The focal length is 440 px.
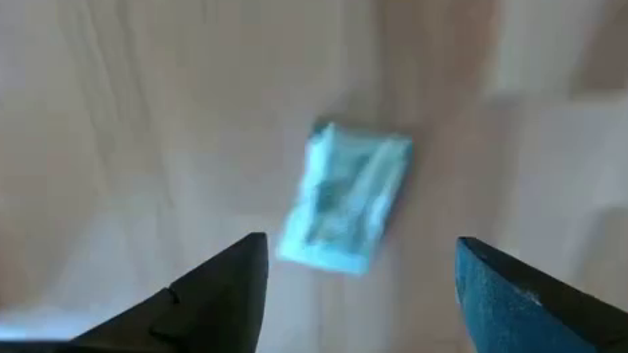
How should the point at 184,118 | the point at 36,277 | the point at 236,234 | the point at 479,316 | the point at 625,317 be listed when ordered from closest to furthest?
the point at 625,317 → the point at 479,316 → the point at 184,118 → the point at 236,234 → the point at 36,277

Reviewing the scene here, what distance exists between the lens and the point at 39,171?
0.542 ft

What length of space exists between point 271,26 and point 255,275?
7.6cm

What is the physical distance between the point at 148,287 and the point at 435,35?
0.153 m

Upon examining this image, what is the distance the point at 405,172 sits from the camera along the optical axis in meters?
0.147

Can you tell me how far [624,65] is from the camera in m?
0.122

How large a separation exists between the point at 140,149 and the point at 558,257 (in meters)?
0.157

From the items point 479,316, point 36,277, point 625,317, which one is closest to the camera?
point 625,317

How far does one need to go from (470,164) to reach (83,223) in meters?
0.149

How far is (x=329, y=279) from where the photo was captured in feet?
0.574

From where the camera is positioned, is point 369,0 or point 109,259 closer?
point 369,0

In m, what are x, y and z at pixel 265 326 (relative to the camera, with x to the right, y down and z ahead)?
(-0.022, 0.067, 0.192)

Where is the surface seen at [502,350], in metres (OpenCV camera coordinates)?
(0.037, 0.034, 0.082)

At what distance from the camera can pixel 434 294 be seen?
0.566ft

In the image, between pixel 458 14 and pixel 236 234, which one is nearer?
pixel 458 14

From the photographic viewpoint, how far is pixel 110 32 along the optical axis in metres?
0.136

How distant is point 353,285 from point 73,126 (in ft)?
0.391

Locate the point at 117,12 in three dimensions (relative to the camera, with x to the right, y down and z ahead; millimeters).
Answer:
(-59, -49, 133)

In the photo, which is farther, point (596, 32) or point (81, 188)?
point (81, 188)

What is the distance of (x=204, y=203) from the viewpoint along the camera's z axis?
0.164 m

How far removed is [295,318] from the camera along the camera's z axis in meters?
0.188

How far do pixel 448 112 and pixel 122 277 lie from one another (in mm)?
149

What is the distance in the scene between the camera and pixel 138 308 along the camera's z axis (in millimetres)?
69
